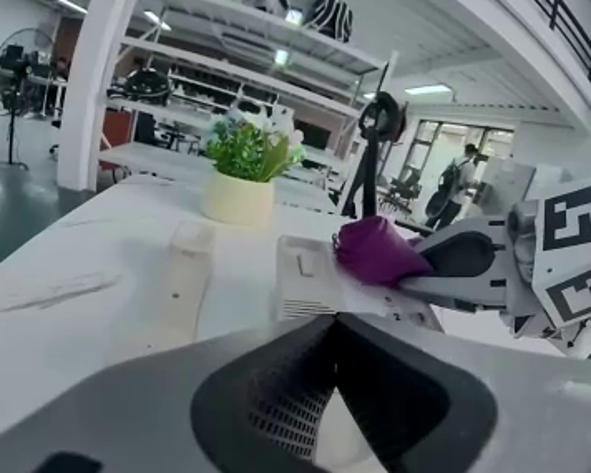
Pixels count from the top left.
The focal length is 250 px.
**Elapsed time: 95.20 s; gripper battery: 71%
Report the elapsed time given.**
95.20 s

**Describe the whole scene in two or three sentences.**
A wrist or hand-held gripper with dark fingers points over a white marbled table in a large indoor workspace. On the table are a potted plant with flowers and some pale objects, while another gripper on the right is at a purple item. Metal shelving, windows and a person are visible in the background.

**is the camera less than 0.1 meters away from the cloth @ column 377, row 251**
nope

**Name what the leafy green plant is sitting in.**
A cream-coloured pot

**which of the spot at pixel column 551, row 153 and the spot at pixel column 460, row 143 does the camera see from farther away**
the spot at pixel column 460, row 143

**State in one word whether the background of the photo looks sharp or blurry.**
Blurry

